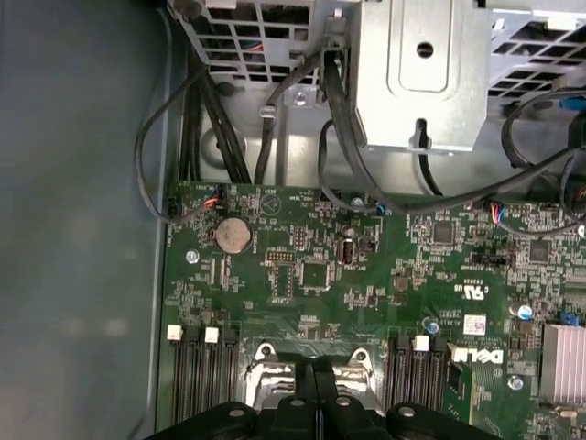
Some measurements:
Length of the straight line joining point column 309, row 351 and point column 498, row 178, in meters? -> That's roughly 0.159m.
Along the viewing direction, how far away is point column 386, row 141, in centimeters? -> Roughly 13.2cm.
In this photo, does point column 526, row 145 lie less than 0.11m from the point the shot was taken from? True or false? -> false
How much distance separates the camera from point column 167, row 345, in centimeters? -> Somewhere near 21.0cm.
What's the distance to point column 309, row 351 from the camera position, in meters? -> Its depth is about 0.212m.
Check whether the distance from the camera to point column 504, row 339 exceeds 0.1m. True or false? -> true
